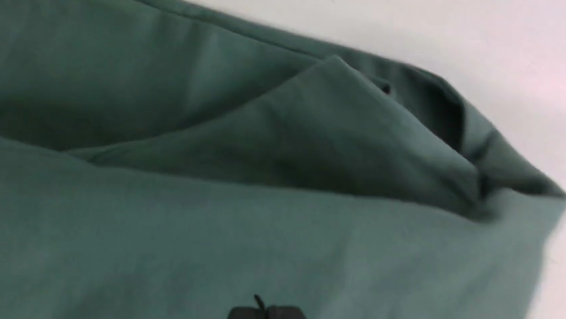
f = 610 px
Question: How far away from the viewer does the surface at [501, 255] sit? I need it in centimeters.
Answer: Around 23.4 centimeters.

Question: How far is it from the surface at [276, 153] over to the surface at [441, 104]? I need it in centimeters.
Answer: Around 7.0 centimeters.

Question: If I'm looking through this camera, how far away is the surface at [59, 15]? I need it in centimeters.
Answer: Around 29.3 centimeters.

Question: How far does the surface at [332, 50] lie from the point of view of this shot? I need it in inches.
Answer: Around 10.4 inches.

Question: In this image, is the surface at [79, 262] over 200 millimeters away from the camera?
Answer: Yep.

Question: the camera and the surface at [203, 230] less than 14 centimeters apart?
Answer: Nope.

